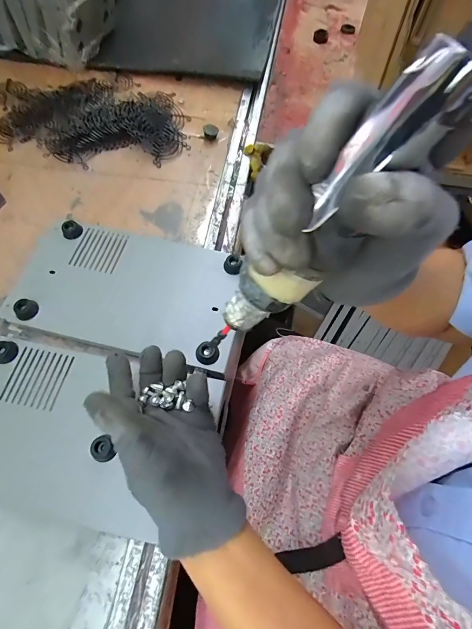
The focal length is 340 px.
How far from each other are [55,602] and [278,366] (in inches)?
14.77

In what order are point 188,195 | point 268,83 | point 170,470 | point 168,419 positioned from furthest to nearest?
point 268,83 > point 188,195 > point 168,419 > point 170,470

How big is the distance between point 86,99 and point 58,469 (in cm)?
56.0

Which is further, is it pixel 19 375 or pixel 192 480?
pixel 19 375

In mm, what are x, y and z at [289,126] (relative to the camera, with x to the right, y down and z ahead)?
(90, -315, 567)

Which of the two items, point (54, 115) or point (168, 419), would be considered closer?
point (168, 419)

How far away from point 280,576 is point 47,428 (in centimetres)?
24.8

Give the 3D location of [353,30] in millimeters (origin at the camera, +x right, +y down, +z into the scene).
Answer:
(240, -581, 690)

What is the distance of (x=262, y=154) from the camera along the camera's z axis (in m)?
0.53

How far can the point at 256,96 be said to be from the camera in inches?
22.90

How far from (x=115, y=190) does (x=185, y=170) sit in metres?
0.11

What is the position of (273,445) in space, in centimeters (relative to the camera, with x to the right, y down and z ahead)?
(5.1, 18.1, 46.8)

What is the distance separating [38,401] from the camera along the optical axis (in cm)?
34.5

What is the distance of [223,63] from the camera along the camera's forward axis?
834 mm

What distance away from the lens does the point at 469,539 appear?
17.9 centimetres

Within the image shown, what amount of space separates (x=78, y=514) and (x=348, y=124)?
36.6 cm

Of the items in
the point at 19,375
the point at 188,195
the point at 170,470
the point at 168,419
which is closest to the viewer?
the point at 170,470

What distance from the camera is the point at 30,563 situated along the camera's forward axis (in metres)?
0.30

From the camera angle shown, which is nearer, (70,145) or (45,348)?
(45,348)

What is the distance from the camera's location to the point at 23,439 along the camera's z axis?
1.078ft

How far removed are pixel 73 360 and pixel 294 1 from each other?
0.85 meters

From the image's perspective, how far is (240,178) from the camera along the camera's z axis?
504 millimetres

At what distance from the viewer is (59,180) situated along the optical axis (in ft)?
1.62
